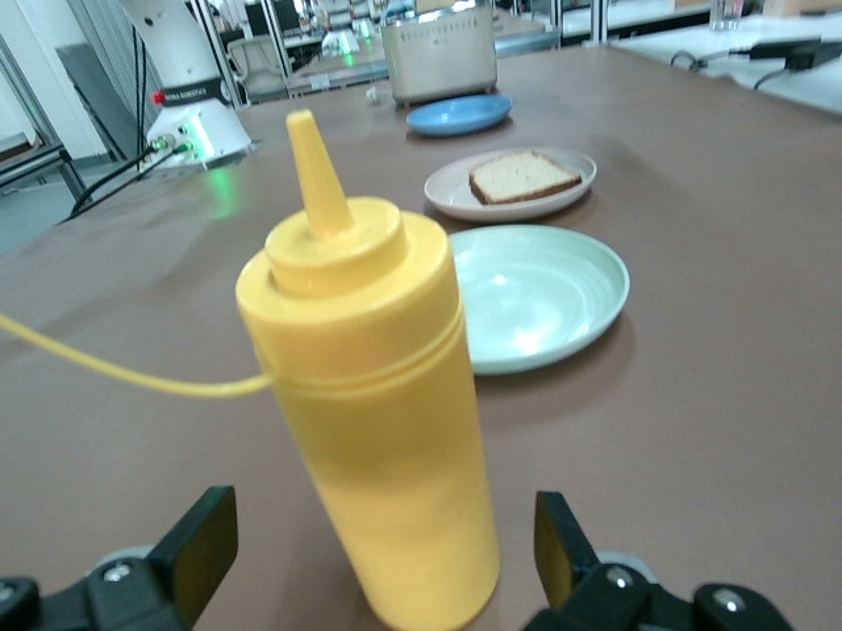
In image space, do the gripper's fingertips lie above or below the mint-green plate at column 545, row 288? Below.
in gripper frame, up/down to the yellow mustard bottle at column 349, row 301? 6.8 centimeters up.
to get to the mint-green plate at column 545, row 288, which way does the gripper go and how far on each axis 11.0 centimeters to the right, then 5.4 centimeters up, then 25.0 centimeters forward.
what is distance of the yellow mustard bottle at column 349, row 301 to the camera About 12.2 centimeters.
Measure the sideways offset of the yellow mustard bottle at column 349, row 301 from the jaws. 0.7 centimeters to the left.
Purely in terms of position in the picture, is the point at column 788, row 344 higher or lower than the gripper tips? Higher.
